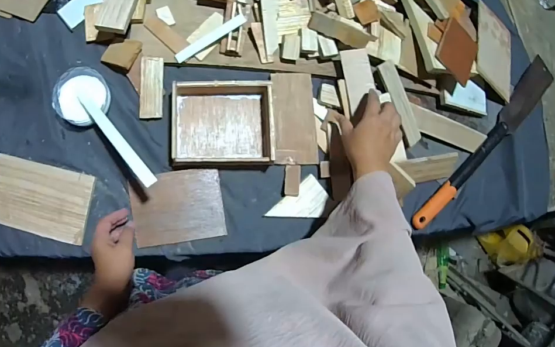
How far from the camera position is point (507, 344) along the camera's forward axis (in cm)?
136.0

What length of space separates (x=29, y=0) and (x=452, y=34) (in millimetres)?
807

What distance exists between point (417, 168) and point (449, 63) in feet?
0.668

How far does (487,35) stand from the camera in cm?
65.6

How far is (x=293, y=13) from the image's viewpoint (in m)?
0.568

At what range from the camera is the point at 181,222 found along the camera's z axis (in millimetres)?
544

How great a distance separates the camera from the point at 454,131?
2.210 ft

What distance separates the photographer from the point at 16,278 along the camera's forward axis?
44.10 inches

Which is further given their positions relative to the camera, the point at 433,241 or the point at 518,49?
the point at 433,241

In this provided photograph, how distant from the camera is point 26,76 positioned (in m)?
0.502

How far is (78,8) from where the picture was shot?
1.698ft

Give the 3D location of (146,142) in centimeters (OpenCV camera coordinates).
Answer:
(-20.6, -5.0, 54.0)

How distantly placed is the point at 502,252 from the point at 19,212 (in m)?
1.789

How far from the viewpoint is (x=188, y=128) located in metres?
0.546

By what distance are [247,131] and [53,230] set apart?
0.353m

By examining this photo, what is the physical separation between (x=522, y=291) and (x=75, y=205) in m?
1.717

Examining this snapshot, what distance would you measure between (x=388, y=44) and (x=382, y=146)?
0.224 metres

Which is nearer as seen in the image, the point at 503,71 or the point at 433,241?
the point at 503,71

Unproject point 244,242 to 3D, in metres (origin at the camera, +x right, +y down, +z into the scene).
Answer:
(-0.052, 0.112, 0.577)

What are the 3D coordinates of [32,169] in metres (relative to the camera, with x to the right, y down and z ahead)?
(-0.391, -0.008, 0.481)
